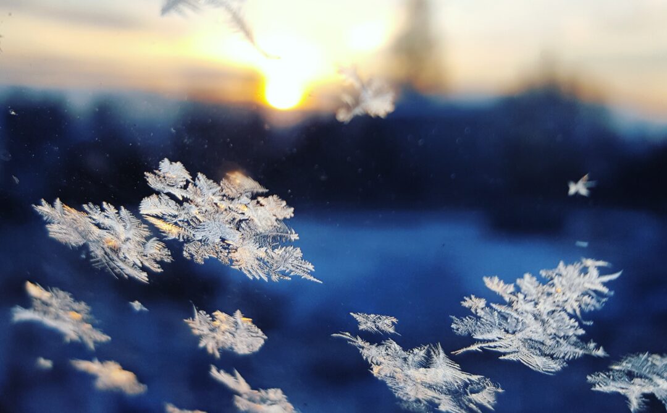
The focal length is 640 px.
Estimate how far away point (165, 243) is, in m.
0.048
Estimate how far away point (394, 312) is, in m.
0.044
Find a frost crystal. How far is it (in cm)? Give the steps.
Location: (225, 222)
Edges: (146, 178), (318, 280)
Apparent span = √((318 - 146)² + (280 - 178)²) = 200 px
Real span ≈ 1.4 cm
Depth = focal length · real span / apparent span = 640 · 1.4 / 200 = 4.5 cm
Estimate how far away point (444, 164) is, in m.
0.039
